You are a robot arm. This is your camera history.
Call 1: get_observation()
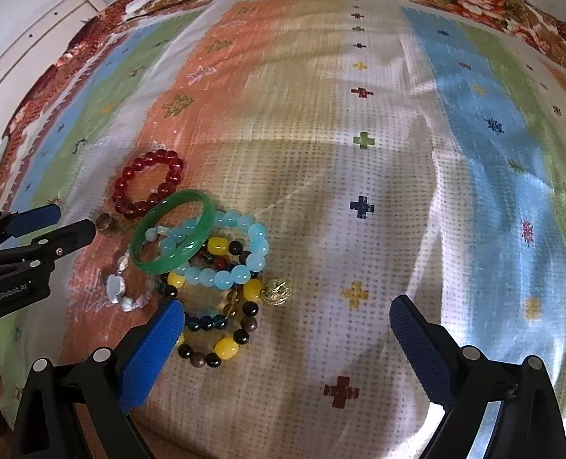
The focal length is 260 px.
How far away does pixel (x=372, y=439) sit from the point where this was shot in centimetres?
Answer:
10.1
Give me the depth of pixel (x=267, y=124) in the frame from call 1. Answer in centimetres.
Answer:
20.5
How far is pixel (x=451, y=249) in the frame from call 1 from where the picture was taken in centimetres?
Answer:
13.9
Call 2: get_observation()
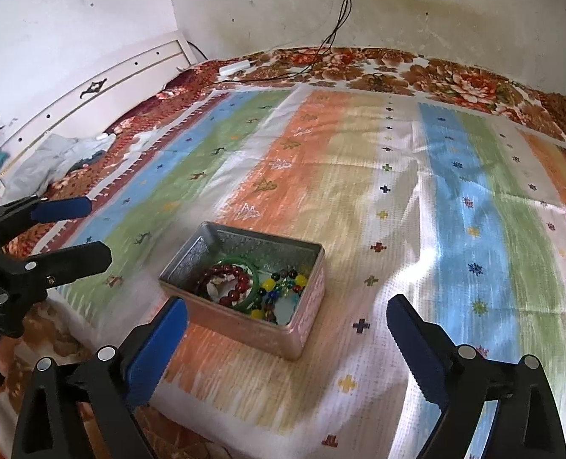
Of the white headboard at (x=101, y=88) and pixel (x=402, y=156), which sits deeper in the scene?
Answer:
white headboard at (x=101, y=88)
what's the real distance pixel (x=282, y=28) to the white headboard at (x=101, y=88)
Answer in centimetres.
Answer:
82.1
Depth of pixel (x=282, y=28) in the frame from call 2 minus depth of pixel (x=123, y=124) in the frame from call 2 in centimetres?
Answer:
13.0
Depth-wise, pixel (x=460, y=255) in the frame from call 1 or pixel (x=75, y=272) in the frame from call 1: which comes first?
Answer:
pixel (x=460, y=255) in the frame from call 1
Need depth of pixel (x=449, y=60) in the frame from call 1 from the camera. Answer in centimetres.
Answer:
22.5
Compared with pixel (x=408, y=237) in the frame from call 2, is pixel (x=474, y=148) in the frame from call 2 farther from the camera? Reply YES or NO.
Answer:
YES
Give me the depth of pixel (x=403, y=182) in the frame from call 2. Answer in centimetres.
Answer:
37.5
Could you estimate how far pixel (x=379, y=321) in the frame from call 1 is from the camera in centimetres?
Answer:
13.4
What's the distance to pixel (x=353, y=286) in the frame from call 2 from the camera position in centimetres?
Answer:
26.6
